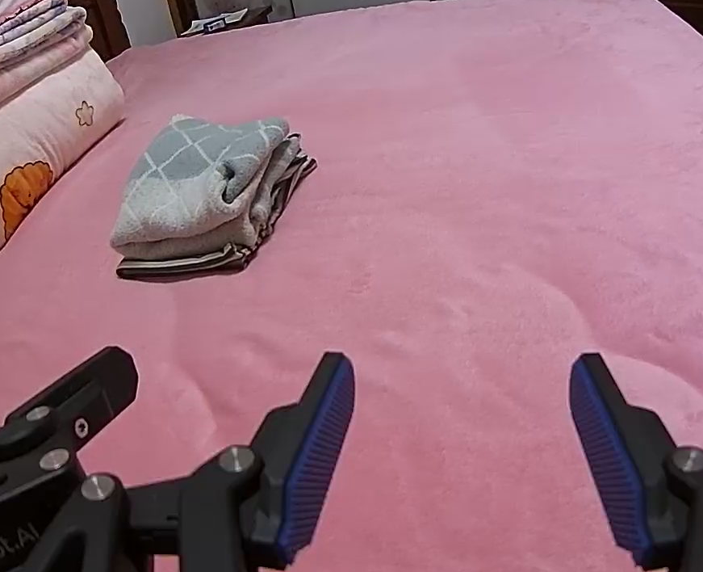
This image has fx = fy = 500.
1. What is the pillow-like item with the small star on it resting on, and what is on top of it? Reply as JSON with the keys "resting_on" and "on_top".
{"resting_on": "bed", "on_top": "stack of folded fabric"}
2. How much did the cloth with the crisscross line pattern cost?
Can't tell from the photo
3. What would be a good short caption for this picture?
Robot gripper over a pink bed
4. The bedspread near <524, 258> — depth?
Around 19.1 inches.
